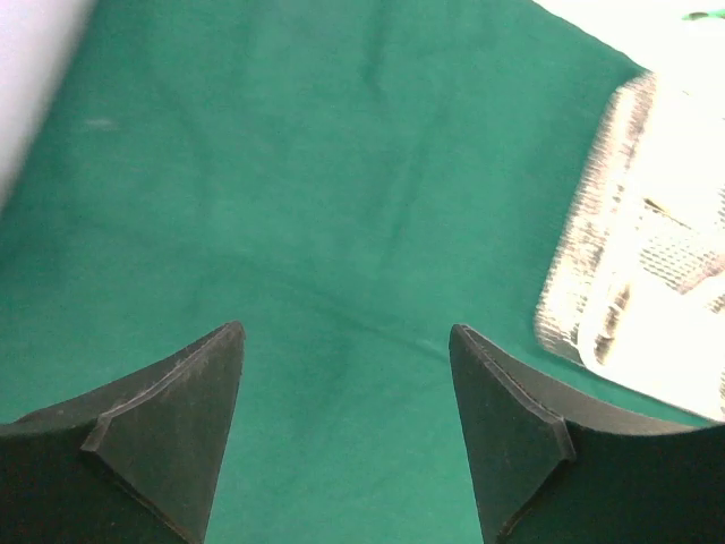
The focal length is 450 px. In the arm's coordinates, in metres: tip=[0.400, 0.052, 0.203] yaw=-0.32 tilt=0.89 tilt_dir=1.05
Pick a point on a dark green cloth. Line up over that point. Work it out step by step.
Dark green cloth: pixel (343, 176)
Going straight down, the gripper lands at: (294, 301)
Error right in the image ≈ 0.036 m
Error up in the image ≈ 0.093 m
Image right, in the arm's axes = (cos(yaw), sin(yaw)) = (cos(-0.32), sin(-0.32)) = (0.949, -0.315)
Image up, in the arm's axes = (-sin(yaw), cos(yaw)) = (0.315, 0.949)
Move = error right × image right + error up × image up = 0.036 × (0.949, -0.315) + 0.093 × (0.315, 0.949) = (0.063, 0.077) m
New position = tip + move = (0.400, 0.052) + (0.063, 0.077) = (0.463, 0.129) m
Length of the move = √(0.063² + 0.077²) = 0.099 m
Lined up already (within 0.02 m)? 0.099 ≥ 0.02, so no
